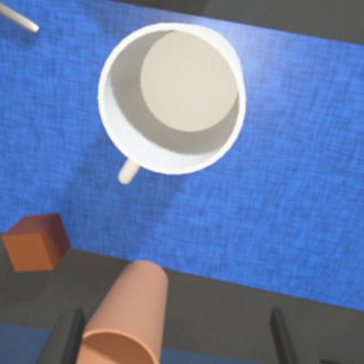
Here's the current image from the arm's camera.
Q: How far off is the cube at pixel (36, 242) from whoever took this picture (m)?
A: Its depth is about 0.341 metres.
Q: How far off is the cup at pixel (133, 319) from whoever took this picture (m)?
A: Its depth is about 0.296 metres.
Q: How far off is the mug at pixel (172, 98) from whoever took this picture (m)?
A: Its depth is about 0.308 metres.
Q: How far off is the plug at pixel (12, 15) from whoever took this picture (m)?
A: Its depth is about 0.293 metres.
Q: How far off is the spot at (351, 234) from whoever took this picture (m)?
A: Its depth is about 0.338 metres.
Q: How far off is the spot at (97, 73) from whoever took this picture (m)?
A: Its depth is about 0.312 metres.
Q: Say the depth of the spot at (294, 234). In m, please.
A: 0.346 metres.
